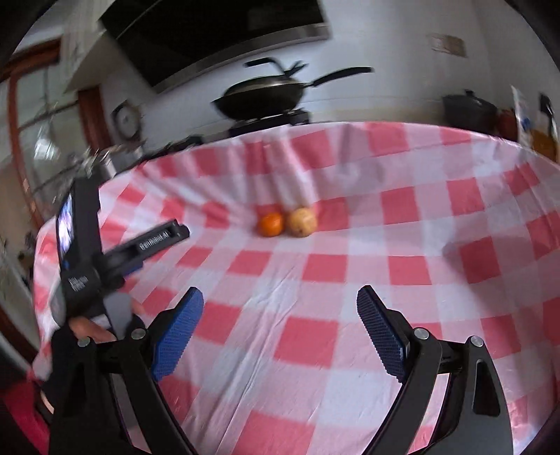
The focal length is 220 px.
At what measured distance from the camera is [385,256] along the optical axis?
0.907 ft

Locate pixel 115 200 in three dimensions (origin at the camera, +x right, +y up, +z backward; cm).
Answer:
(-36.8, 7.1, -37.1)

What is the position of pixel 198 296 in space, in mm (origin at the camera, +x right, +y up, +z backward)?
(-44, -34, -105)

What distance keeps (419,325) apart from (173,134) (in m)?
1.271

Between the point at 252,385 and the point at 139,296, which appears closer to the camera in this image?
the point at 252,385

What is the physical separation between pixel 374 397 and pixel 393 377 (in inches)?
1.02

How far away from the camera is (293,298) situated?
0.815 feet

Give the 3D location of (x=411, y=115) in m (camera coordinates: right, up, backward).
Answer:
(0.534, 0.482, -0.679)

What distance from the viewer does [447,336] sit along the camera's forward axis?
5.96 inches

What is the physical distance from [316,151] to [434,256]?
232 millimetres

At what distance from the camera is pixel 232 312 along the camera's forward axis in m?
0.245

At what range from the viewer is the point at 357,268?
0.880ft

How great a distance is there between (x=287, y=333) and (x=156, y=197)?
0.417 m

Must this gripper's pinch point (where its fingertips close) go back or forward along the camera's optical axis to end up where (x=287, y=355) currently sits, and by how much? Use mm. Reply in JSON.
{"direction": "forward", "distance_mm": 56}

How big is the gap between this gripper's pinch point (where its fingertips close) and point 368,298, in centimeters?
5.3

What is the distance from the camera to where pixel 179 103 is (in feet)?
2.912

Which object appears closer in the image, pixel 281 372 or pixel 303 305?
pixel 281 372

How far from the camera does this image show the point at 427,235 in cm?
26.6

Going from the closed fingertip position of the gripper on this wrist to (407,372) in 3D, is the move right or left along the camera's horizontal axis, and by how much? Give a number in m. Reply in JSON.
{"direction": "right", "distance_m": 0.043}

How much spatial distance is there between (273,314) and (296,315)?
27mm

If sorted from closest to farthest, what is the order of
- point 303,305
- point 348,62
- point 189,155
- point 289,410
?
1. point 289,410
2. point 303,305
3. point 189,155
4. point 348,62

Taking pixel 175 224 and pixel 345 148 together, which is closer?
pixel 175 224

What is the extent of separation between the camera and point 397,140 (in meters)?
0.252

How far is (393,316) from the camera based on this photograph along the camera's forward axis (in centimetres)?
8.0

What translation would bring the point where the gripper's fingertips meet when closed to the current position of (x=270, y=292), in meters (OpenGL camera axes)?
(-0.016, -0.039, -0.134)

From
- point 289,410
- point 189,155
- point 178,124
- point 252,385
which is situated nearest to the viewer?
point 289,410

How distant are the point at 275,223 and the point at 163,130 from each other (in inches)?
41.66
